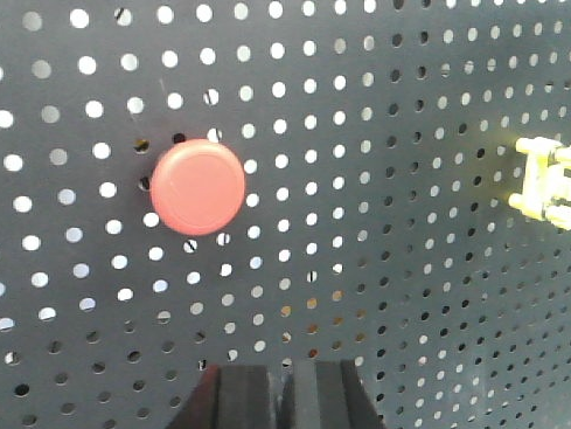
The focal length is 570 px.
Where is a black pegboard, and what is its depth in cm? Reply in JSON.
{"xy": [409, 293], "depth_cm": 33.2}
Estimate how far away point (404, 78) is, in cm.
28.1
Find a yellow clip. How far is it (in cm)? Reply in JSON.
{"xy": [549, 182], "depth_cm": 30.7}
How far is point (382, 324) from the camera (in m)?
0.329
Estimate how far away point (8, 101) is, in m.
0.207
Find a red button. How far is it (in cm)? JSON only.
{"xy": [196, 188], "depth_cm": 22.5}
